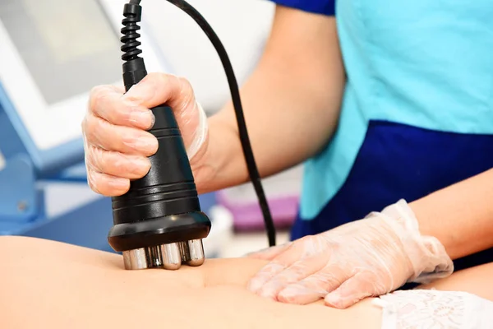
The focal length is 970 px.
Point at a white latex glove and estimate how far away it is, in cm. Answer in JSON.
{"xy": [352, 261], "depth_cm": 82.6}
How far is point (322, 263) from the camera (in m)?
0.83
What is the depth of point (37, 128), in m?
1.20
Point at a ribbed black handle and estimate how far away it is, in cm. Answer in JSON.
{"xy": [161, 178], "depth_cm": 76.4}
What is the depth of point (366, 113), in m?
1.04
